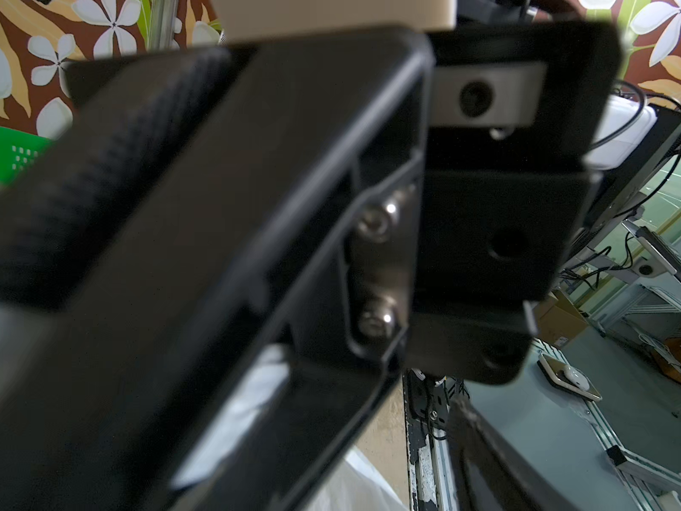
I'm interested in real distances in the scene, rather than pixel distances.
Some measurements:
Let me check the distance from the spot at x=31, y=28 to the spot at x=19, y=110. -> 12 cm
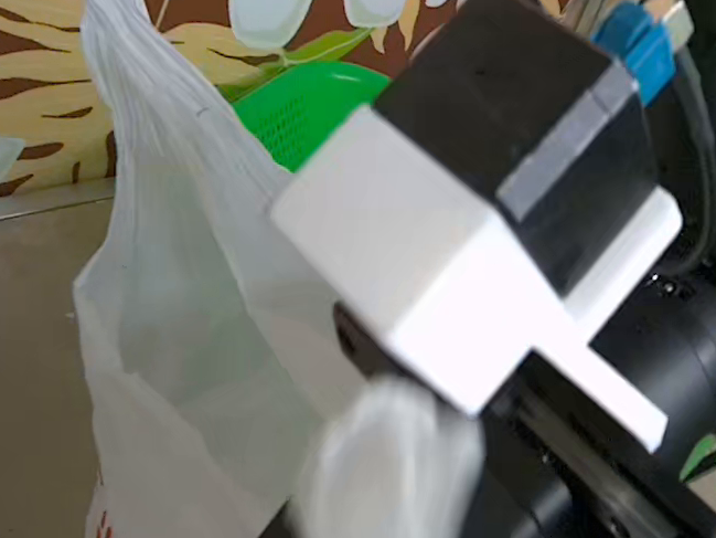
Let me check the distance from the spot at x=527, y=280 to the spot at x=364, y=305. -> 2 cm
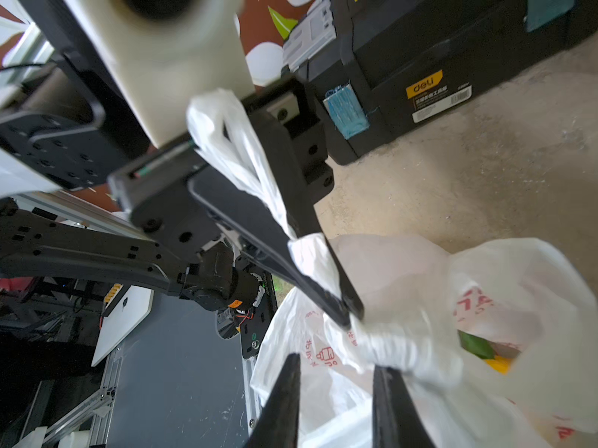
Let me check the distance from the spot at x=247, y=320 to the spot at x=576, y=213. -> 47 cm
